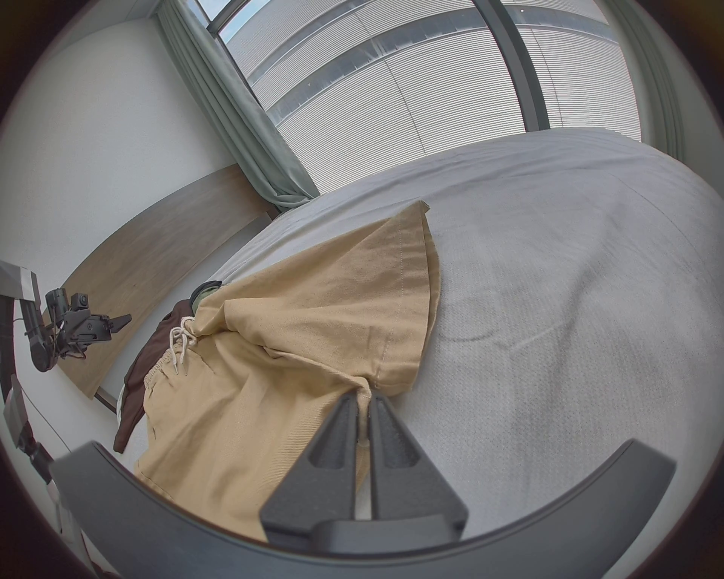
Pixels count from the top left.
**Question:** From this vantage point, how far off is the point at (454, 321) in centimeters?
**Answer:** 12.4 cm

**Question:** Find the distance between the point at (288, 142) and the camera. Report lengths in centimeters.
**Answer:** 98.5 cm

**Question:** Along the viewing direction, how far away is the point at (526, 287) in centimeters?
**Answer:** 11.1 cm

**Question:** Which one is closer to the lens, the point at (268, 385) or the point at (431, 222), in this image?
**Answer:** the point at (268, 385)

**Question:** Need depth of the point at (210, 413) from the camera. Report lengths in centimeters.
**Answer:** 14.0 cm

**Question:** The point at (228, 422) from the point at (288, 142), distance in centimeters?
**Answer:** 137.7 cm

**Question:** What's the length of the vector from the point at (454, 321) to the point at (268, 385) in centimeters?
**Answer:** 14.3 cm

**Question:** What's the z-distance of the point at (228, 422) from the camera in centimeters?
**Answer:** 11.9 cm

